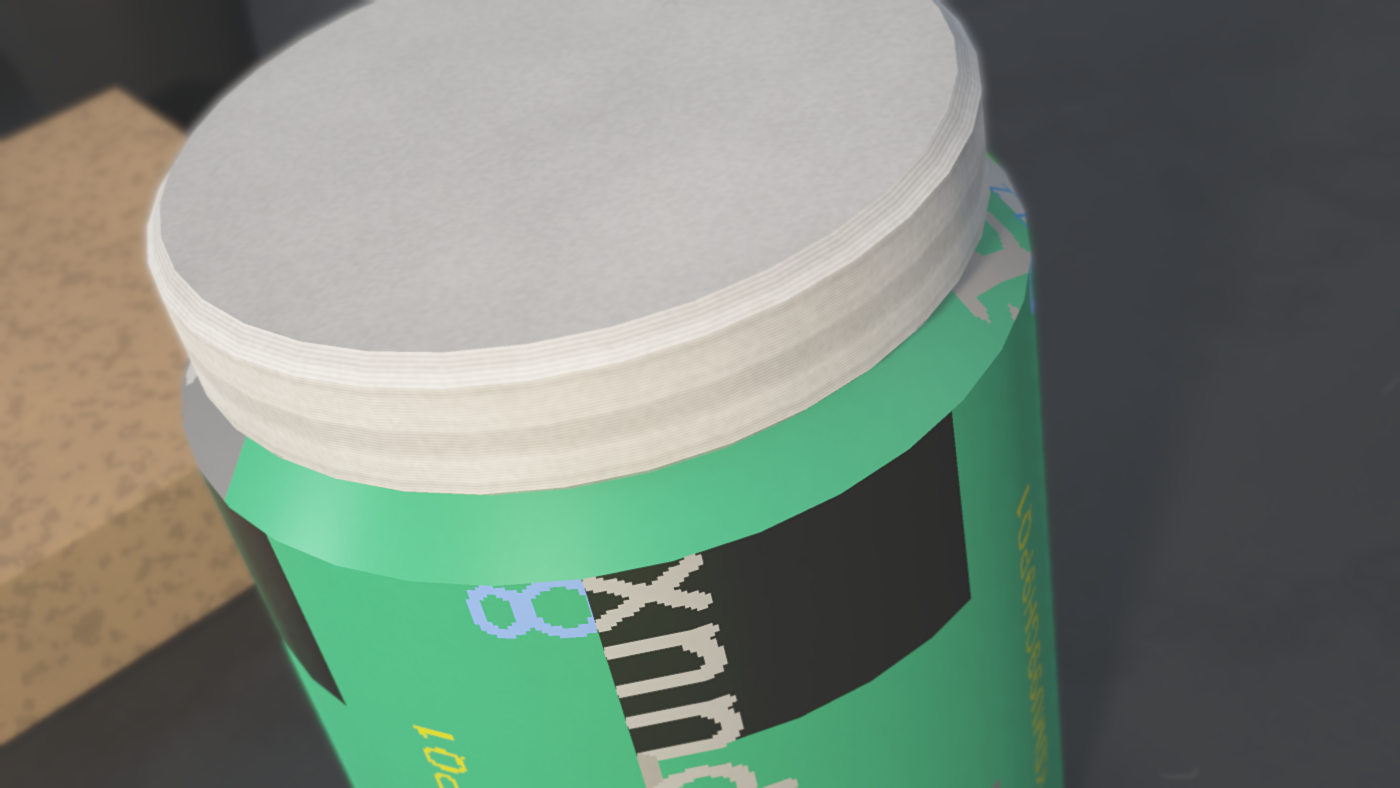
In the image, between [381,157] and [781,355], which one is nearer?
[781,355]

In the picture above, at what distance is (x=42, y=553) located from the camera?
24.7cm

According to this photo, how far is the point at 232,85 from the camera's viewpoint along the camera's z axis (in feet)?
1.360

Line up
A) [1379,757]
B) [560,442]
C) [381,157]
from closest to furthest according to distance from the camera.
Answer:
1. [560,442]
2. [381,157]
3. [1379,757]

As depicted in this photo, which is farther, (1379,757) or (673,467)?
(1379,757)

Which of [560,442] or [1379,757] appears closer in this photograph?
[560,442]

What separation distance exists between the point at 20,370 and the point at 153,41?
13.2cm

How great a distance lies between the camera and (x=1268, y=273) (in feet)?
0.957

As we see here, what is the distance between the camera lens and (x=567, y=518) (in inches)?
5.26

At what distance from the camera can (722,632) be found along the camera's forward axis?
0.456 ft

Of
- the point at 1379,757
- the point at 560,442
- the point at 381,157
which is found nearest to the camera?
the point at 560,442

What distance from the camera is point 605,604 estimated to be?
13.5 cm

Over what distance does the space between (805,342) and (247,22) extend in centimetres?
32.7

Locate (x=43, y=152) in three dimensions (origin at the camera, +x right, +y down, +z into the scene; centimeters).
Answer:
(-14.1, -5.2, 35.3)

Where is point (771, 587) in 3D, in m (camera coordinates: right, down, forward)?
(0.006, 0.016, 0.137)

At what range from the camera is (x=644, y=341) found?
12.5 cm

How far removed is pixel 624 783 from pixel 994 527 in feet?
0.137

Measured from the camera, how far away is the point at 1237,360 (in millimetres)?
275

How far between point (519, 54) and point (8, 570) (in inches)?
5.20

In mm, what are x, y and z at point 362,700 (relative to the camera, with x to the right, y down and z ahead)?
(-32, 29, 155)

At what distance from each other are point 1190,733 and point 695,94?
119 millimetres

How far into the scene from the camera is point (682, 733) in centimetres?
14.6

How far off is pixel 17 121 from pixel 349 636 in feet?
1.103
